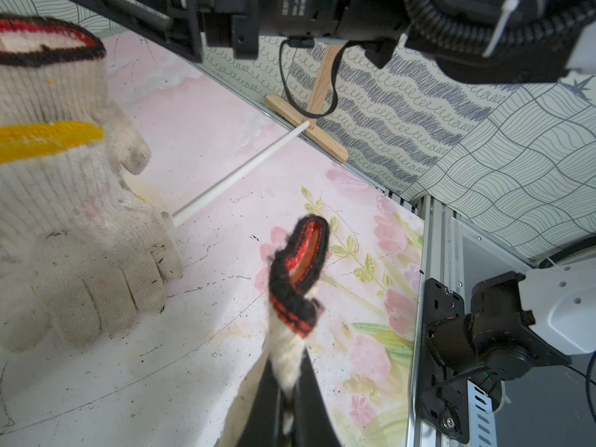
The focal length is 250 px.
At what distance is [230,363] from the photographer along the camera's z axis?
276 millimetres

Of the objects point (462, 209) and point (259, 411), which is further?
point (462, 209)

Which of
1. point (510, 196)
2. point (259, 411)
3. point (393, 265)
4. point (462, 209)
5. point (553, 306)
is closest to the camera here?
point (259, 411)

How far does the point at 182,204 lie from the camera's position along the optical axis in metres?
0.344

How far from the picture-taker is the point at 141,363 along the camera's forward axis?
245mm

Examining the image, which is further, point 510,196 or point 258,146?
point 510,196

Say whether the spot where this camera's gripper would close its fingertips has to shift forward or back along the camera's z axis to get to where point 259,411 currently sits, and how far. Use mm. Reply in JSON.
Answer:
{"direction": "back", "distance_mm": 31}

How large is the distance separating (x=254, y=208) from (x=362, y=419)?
0.289m

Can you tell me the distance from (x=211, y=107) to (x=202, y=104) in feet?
0.052

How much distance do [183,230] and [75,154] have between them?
0.629 feet

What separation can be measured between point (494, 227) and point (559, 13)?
56.4 cm

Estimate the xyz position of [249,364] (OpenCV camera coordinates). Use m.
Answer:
(-0.055, 0.147, 0.282)

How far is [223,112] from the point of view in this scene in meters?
0.465

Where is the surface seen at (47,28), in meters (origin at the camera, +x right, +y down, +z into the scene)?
(-0.127, -0.093, 0.119)

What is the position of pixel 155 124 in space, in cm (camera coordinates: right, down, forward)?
(-23.0, -15.1, 39.2)

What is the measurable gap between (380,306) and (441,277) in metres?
0.155

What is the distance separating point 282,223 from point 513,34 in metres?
0.311

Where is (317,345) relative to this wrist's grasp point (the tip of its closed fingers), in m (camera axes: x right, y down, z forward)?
(0.027, 0.095, 0.225)

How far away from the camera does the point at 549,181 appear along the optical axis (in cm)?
47.7

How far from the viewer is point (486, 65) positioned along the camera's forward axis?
13.5 cm

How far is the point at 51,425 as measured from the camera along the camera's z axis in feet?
0.668

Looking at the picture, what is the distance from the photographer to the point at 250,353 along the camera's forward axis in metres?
0.288

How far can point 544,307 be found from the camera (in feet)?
0.816

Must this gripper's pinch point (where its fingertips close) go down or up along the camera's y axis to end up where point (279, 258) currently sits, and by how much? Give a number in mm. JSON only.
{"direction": "up", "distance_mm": 37}

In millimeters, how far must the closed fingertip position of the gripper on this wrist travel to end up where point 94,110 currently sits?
170

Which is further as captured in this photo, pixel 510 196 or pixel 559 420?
pixel 510 196

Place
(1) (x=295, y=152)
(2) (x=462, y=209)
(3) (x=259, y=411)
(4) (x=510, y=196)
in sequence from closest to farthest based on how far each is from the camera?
(3) (x=259, y=411)
(1) (x=295, y=152)
(4) (x=510, y=196)
(2) (x=462, y=209)
